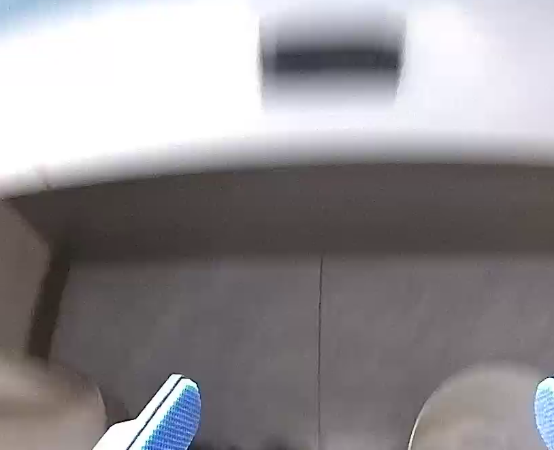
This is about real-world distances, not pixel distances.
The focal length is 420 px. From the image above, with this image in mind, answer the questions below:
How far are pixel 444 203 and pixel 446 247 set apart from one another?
15.8 cm

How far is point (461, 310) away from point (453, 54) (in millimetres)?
695

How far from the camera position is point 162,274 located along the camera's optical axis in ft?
3.149

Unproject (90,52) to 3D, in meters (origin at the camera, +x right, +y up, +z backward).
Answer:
(-0.115, 0.102, -0.218)

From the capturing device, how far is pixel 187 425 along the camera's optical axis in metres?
0.107

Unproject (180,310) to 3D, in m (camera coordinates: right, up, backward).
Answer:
(-0.218, -0.180, -0.898)

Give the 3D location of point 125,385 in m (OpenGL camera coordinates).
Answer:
(-0.340, -0.328, -0.818)

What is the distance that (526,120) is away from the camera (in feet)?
0.745

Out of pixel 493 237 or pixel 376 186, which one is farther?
pixel 493 237

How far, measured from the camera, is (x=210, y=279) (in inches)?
36.57

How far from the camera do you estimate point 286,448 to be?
25.52 inches

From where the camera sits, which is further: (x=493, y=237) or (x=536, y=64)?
(x=493, y=237)

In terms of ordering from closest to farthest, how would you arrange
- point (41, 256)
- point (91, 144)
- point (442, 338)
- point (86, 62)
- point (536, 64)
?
point (536, 64) → point (86, 62) → point (91, 144) → point (442, 338) → point (41, 256)

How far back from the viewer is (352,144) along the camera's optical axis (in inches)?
10.60

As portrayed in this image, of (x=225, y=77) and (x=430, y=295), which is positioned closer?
(x=225, y=77)

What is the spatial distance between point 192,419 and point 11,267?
0.946 metres

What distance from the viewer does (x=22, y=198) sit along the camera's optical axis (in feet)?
2.578

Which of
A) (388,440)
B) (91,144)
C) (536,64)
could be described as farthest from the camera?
(388,440)

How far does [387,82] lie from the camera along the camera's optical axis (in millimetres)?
223

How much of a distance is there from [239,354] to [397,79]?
700mm

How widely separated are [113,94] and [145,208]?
0.562 m

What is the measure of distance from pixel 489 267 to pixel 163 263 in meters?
0.742

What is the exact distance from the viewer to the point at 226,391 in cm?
77.5
